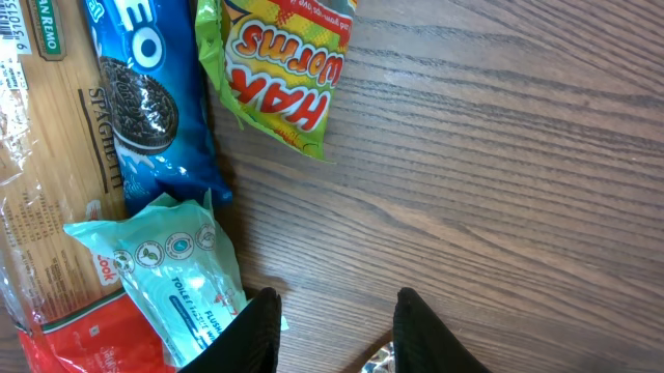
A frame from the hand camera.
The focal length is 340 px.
**Estimate the camera's range to the surface at x=578, y=239.
a. 24.4 centimeters
b. 46.5 centimeters**
a.

**How far does the camera sit from the surface at x=630, y=131?
a. 21.9 centimeters
b. 10.9 centimeters
c. 43.9 centimeters**
a.

**need distance the surface at x=251, y=35 to the surface at x=630, y=131
a. 16.5 centimeters
b. 36.2 centimeters
c. 24.4 centimeters**
c.

**Is the surface at x=526, y=66 in excess of 10 centimeters from the lens?
a. No
b. Yes**
b.

**Given the surface at x=400, y=166 and the surface at x=251, y=35, return the one farther from the camera.
a. the surface at x=251, y=35
b. the surface at x=400, y=166**
b.

**Distance from the surface at x=223, y=340 to the surface at x=526, y=66?
a. 21.8 centimeters
b. 32.6 centimeters
c. 14.6 centimeters
d. 9.8 centimeters**
a.

**Give the depth of the surface at x=416, y=180 relative to the camera.
a. 50.5 centimeters
b. 22.1 centimeters
c. 33.4 centimeters**
b.

**Find the depth of the surface at x=223, y=340.
a. 6.6 centimeters
b. 4.3 centimeters**
a.

